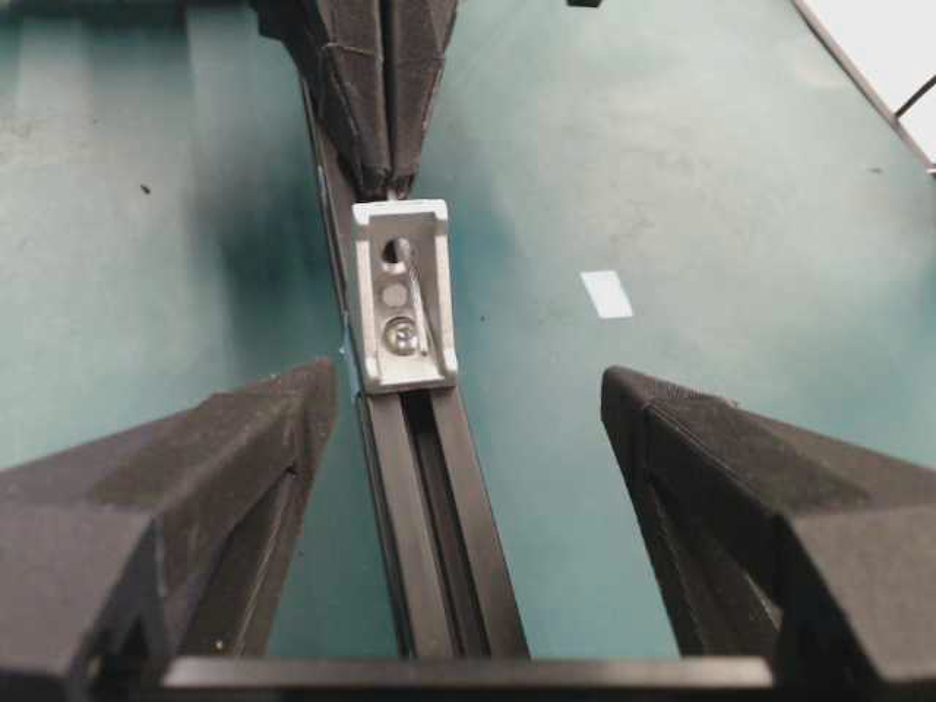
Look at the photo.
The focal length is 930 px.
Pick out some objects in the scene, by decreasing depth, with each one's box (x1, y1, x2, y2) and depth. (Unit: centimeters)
1. white paper square: [581, 271, 633, 319]; 26.7 cm
2. silver metal bracket: [350, 200, 458, 395]; 19.4 cm
3. black metal rail: [304, 88, 528, 658]; 16.4 cm

